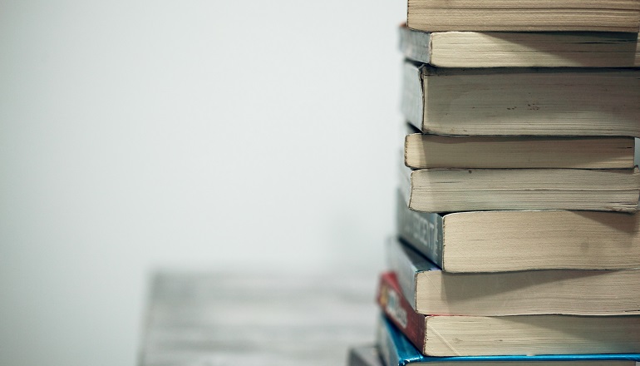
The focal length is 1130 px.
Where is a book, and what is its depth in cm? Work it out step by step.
Position in the image: (517, 152)
Endpoints: (404, 150), (633, 152)
Size in pixels = √((633 − 404)² + (152 − 150)²) = 229 px
Real size ≈ 11.0 cm
Depth = focal length × real size / size in pixels = 1130 × 11.0 / 229 = 54.3 cm
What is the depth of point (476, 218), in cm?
54.2
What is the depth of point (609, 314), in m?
0.56
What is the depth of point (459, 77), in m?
0.53
